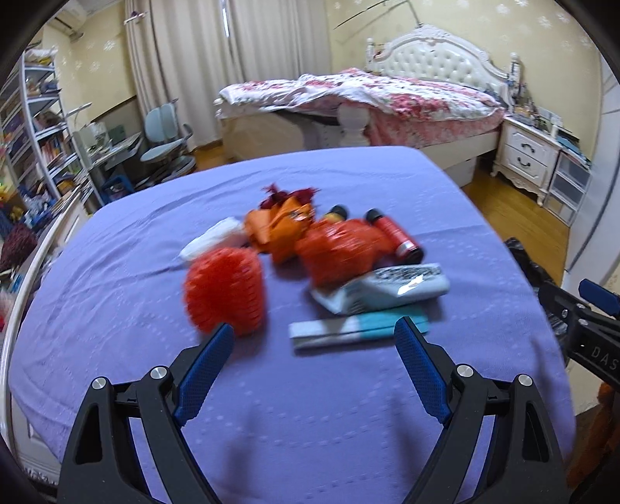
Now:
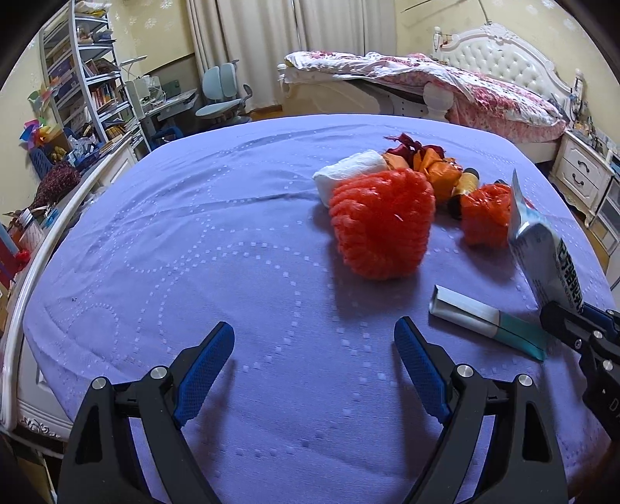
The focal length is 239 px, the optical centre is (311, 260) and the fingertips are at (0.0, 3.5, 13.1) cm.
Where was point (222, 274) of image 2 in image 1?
[128, 340]
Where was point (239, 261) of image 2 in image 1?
[138, 330]
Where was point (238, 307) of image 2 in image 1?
[137, 365]
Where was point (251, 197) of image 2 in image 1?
[149, 272]
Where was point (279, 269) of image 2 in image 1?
[160, 335]
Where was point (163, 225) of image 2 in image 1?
[95, 299]
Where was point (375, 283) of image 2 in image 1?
[233, 340]
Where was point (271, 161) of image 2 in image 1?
[169, 230]
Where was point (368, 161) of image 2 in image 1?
[220, 233]
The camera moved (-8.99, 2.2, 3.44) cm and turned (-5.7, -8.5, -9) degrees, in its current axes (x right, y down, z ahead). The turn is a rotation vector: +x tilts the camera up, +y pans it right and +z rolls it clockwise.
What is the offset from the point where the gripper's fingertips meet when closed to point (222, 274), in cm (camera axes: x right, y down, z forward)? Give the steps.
In image 1: (128, 340)
Lens distortion: too large to triangulate
Estimated depth ~ 15.8 cm
Right of the camera ~ -6.2 cm
Down from the camera ~ 1.0 cm
From the fingertips = (right, down, depth) - fingertips = (-6.2, 1.0, 15.8) - (0.0, 3.5, 13.1) = (-6.2, -2.5, 2.7) cm
Between the fingers? no
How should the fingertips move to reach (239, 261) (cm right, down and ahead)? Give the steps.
In image 1: (138, 330)
Lens distortion: too large to triangulate
Estimated depth ~ 16.4 cm
Right of the camera ~ -5.1 cm
Down from the camera ~ 0.1 cm
From the fingertips = (right, down, depth) - fingertips = (-5.1, 0.1, 16.4) - (0.0, 3.5, 13.1) = (-5.1, -3.4, 3.3) cm
Between the fingers? no
